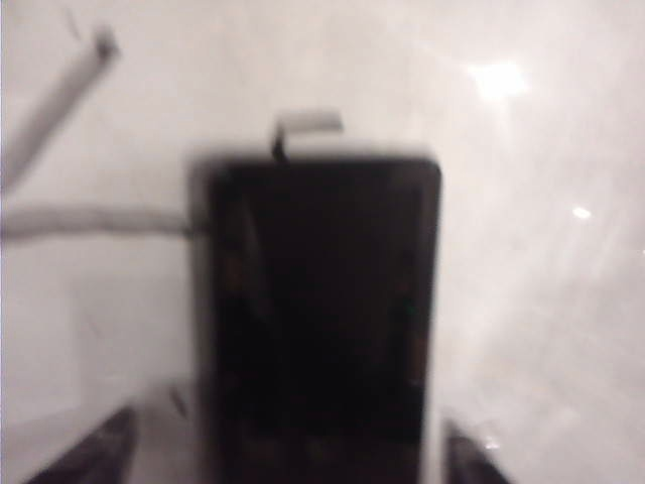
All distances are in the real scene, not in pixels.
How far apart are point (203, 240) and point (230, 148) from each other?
0.02m

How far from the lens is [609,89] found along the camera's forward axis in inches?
5.89

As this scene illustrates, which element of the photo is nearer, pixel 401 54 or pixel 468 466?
pixel 468 466

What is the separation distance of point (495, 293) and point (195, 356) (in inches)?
3.79

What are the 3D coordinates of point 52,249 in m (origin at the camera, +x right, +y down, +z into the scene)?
(-0.060, 0.001, 0.098)

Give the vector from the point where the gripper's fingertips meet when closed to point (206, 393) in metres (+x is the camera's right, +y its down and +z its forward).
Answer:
(-0.023, 0.001, 0.023)

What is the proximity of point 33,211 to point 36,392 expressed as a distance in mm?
42

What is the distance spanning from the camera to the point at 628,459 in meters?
0.21

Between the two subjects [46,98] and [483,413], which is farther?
[483,413]

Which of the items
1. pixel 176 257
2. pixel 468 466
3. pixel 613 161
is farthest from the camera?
pixel 613 161

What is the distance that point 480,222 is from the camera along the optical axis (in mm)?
142

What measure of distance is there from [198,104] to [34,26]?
0.108ft

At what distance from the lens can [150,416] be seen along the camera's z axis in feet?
0.38

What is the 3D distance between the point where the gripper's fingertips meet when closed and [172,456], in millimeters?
45

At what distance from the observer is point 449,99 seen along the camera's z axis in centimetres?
12.7

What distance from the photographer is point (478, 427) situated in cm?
16.4

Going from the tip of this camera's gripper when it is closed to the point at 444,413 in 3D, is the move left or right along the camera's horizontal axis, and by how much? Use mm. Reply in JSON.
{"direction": "right", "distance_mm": 48}

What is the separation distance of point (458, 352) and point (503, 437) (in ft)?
0.15

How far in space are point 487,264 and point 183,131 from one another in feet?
0.33

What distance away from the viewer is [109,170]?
99 millimetres

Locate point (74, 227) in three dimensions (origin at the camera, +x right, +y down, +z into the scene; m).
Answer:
(-0.055, -0.003, 0.099)

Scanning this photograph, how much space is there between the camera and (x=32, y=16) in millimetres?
88

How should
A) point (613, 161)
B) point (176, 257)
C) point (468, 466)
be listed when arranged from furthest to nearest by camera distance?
1. point (613, 161)
2. point (176, 257)
3. point (468, 466)

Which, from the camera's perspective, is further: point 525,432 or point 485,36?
point 525,432

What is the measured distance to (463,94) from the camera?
0.13m

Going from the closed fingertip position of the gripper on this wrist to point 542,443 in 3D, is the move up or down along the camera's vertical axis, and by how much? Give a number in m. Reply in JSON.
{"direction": "down", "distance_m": 0.040}

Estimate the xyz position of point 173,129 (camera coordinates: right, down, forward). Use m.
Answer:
(-0.035, -0.025, 0.102)
